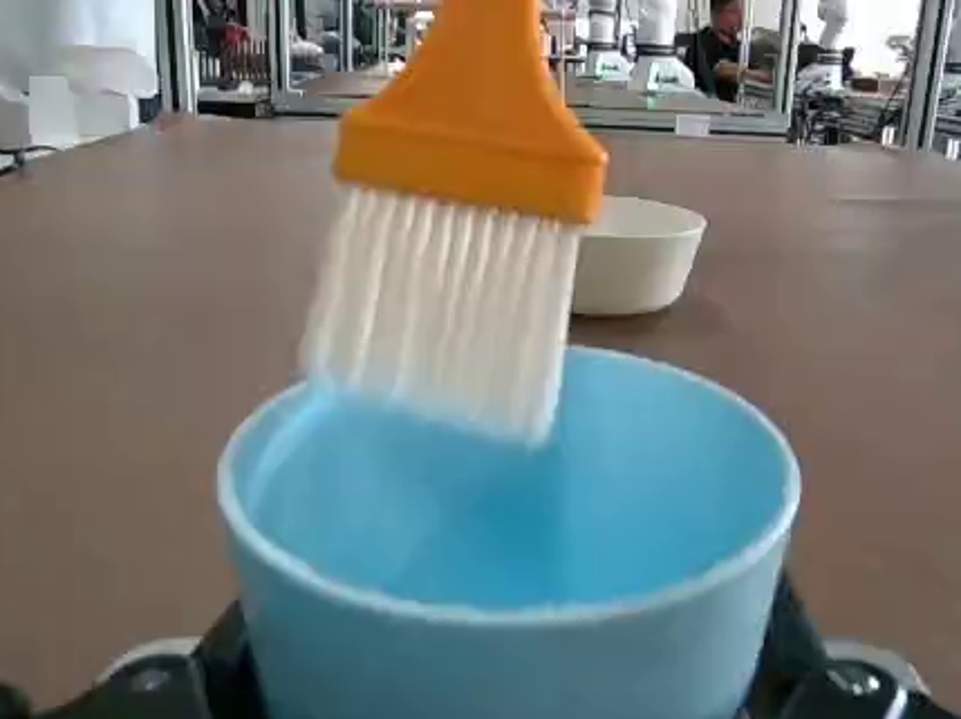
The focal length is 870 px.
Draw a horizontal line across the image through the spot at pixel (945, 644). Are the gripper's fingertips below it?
No.
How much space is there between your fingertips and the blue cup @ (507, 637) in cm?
7.1 cm.
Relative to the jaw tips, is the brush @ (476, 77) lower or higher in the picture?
Higher.
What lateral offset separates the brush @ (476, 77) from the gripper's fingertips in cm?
Left: 0.6 cm.
